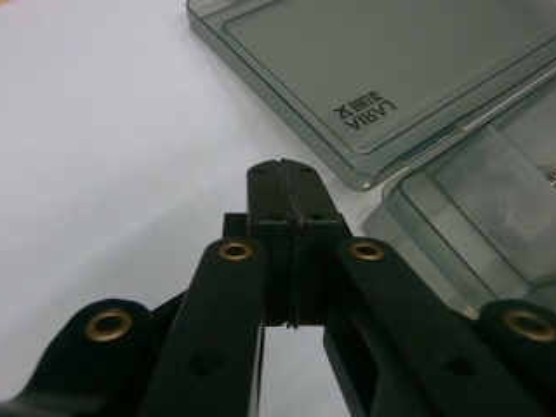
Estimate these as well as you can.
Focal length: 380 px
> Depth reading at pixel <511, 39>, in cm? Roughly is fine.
22 centimetres
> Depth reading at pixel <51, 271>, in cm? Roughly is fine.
14 centimetres
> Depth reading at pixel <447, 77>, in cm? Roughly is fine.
20 centimetres
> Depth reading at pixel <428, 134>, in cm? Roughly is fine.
16 centimetres
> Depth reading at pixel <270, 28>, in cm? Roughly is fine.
20 centimetres
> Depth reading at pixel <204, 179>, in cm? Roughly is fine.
17 centimetres
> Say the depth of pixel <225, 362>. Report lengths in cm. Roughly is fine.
5 centimetres
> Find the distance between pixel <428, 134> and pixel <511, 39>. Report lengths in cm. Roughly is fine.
11 centimetres
